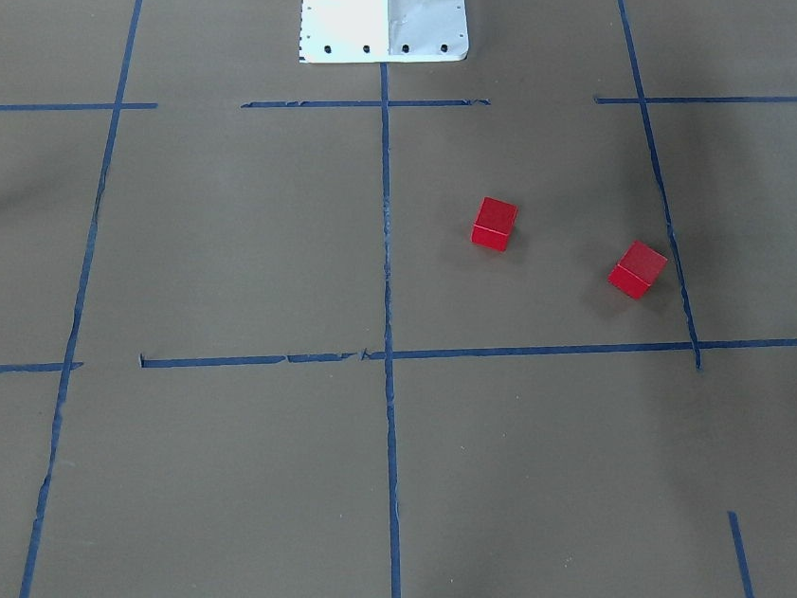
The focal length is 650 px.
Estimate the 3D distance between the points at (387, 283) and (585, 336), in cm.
27.0
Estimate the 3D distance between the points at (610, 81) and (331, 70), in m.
0.439
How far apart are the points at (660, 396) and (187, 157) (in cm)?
72.8
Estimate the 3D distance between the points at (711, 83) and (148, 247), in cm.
88.2
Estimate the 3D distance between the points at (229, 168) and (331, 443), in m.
0.421
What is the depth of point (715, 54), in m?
1.066
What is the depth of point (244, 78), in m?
1.007
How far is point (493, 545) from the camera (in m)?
0.748
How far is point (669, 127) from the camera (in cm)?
101.0
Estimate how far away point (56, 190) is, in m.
0.915
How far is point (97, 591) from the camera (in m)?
0.713
